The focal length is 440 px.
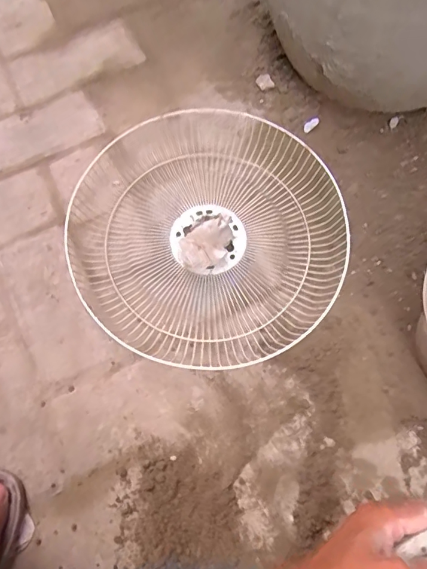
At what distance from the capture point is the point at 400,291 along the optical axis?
1.940 feet

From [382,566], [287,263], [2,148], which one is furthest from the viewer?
[2,148]

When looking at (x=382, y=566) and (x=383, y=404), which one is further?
(x=383, y=404)

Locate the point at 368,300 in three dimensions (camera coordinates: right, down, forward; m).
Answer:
(0.204, 0.021, 0.586)

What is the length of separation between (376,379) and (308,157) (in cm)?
30.3

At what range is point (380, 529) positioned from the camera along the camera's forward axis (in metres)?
0.33

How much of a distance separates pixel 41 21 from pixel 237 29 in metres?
0.32

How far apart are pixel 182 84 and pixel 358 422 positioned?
1.780 feet

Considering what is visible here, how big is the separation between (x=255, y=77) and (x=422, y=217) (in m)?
0.33

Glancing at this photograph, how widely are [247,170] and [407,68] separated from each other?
0.749 feet

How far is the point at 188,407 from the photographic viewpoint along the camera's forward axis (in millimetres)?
547

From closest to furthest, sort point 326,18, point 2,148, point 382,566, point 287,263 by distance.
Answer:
1. point 382,566
2. point 326,18
3. point 287,263
4. point 2,148

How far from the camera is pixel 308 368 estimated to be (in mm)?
551

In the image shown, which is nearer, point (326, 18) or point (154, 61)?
point (326, 18)

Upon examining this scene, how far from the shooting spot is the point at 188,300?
1.880 feet

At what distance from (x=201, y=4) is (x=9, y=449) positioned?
71.7cm

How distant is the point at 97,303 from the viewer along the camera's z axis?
0.56 metres

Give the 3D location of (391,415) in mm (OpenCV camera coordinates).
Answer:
(218, 160, 545)

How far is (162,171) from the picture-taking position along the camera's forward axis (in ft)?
2.05

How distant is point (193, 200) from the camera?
2.036ft

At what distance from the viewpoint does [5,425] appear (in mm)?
533

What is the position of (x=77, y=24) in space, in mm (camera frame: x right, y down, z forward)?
(-229, -438, 746)

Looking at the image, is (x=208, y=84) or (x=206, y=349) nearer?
(x=206, y=349)
